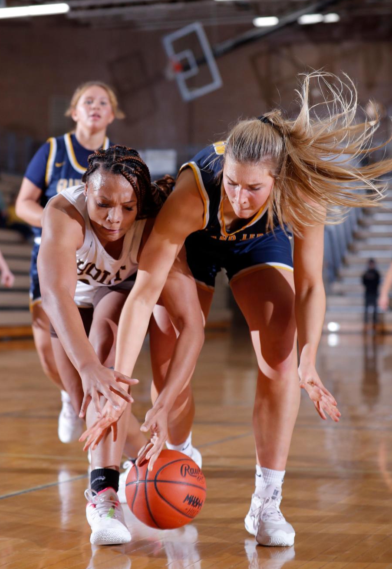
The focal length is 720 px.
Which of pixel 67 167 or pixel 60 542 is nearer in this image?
pixel 60 542

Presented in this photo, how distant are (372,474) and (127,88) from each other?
52.8 feet

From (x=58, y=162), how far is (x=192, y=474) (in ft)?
7.33

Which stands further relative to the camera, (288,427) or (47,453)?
(47,453)

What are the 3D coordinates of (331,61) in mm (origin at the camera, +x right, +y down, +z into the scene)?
(3309, -5446, 17579)

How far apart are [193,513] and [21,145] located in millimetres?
15186

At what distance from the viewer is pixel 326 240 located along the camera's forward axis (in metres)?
15.6

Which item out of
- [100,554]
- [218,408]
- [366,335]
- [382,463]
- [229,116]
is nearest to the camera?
[100,554]

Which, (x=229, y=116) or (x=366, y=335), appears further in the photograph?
(x=229, y=116)

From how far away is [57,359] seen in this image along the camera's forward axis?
10.3ft

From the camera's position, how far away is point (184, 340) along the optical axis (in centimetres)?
234

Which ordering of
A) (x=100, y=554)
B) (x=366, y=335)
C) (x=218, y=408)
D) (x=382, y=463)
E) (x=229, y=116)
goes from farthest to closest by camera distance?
(x=229, y=116)
(x=366, y=335)
(x=218, y=408)
(x=382, y=463)
(x=100, y=554)

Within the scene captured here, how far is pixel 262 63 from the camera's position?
17905 millimetres

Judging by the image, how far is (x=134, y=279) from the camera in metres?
2.77

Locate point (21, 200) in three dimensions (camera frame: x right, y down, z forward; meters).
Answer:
(-0.98, -0.47, 4.04)

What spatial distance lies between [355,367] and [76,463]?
195 inches

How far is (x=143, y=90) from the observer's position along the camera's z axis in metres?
18.0

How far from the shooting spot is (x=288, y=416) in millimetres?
2482

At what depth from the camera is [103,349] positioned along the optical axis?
262 centimetres

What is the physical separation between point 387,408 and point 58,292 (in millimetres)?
3578

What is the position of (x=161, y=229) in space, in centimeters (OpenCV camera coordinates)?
(-11, -18, 232)

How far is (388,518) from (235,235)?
1.14 m

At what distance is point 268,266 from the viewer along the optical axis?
2.63 m
